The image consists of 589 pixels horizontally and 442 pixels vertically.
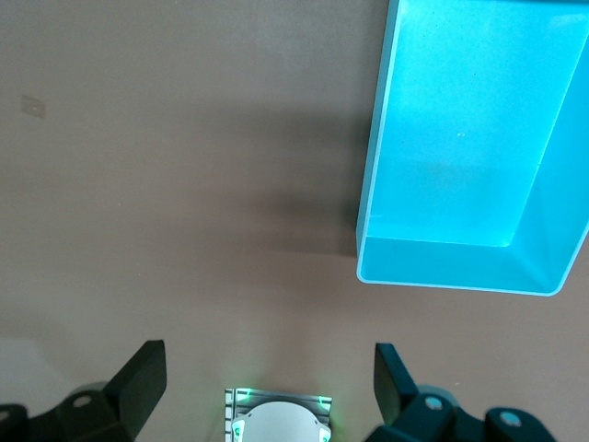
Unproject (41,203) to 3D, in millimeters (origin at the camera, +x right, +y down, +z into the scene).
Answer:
(-364, -28, 503)

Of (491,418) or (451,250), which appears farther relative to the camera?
(451,250)

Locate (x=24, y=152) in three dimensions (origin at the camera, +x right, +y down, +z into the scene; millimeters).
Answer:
(-365, -94, 473)

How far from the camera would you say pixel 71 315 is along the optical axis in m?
0.586

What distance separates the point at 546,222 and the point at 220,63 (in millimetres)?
438

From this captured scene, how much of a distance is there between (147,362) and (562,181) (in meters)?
0.470

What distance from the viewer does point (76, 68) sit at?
1.400 feet

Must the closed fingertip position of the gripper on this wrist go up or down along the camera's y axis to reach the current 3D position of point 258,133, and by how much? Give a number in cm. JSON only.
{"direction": "up", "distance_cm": 17.3}

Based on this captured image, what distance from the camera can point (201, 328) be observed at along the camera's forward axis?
586 millimetres

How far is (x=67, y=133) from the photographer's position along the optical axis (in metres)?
0.460

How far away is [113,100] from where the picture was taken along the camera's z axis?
0.441 m

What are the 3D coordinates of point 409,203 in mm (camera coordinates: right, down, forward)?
(152, -25, 478)

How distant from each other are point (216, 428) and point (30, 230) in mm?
487

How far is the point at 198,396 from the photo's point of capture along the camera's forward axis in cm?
65.4

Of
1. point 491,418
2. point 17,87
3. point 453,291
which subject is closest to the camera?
point 491,418

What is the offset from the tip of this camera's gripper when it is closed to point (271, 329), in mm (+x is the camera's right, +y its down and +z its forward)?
(-31, 114, 416)

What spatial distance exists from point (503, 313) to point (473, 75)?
1.189 ft

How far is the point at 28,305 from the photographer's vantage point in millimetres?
581

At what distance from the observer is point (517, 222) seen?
0.480 meters

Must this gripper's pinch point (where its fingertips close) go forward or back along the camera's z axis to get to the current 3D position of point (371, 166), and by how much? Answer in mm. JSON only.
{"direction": "forward", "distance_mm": 226}

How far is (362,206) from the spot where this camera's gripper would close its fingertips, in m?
0.311

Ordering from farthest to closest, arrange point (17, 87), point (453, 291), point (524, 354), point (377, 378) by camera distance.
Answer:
point (524, 354)
point (453, 291)
point (17, 87)
point (377, 378)

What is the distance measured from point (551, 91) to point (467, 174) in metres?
0.129

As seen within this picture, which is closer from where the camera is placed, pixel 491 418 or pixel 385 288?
pixel 491 418

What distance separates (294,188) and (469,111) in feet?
0.771

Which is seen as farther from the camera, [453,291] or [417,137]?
[453,291]

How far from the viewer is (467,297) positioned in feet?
1.774
